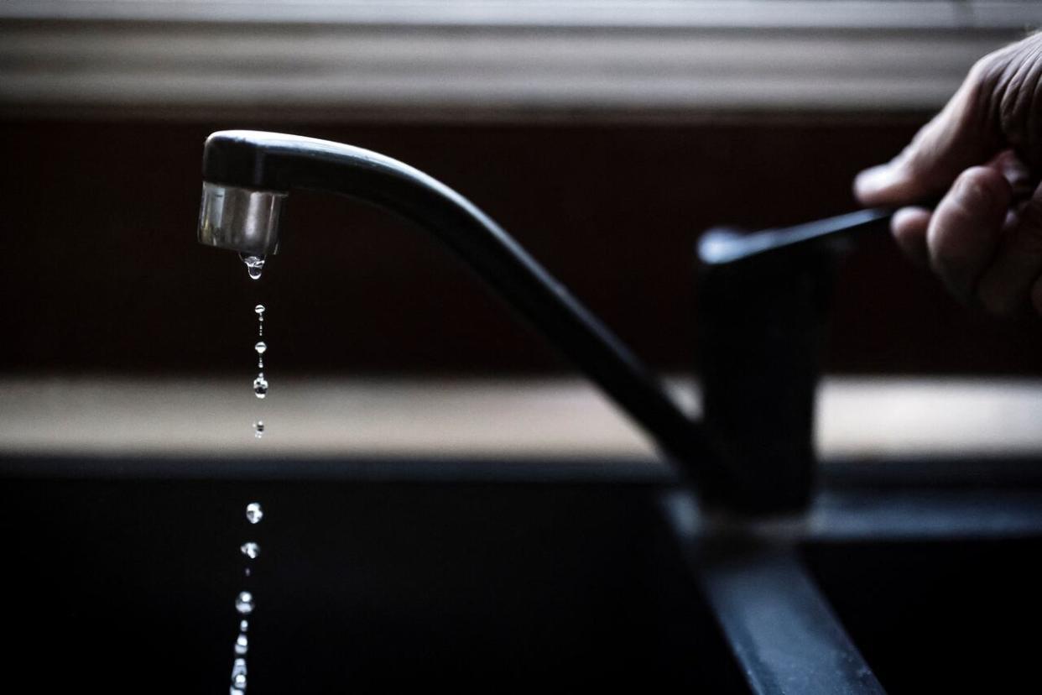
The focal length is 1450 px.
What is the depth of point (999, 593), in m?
0.553
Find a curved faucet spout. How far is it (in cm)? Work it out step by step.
Position in the image: (449, 222)
Edge pixels: (211, 134), (703, 443)
Size in the image = √((703 − 211)² + (443 − 134)²) = 581 px
Actual size ≈ 17.5 cm
Depth = focal length × actual size ÷ size in the image = 1450 × 17.5 ÷ 581 = 43.7 cm
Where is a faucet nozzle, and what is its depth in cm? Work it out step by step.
Position in the image: (240, 219)
Edge pixels: (199, 208), (277, 227)
Size in the image = √((277 − 199)² + (227 − 208)²) = 80 px
Actual size ≈ 2.2 cm
Depth = focal length × actual size ÷ size in the image = 1450 × 2.2 ÷ 80 = 39.9 cm
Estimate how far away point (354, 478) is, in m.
0.573
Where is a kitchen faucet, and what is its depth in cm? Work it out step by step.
Position in the image: (735, 276)
Edge pixels: (209, 151), (813, 401)
Size in the image = √((813 − 209)² + (401 − 151)²) = 654 px
Actual size ≈ 23.0 cm
Depth = focal length × actual size ÷ size in the image = 1450 × 23.0 ÷ 654 = 51.0 cm
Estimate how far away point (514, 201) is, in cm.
65.5
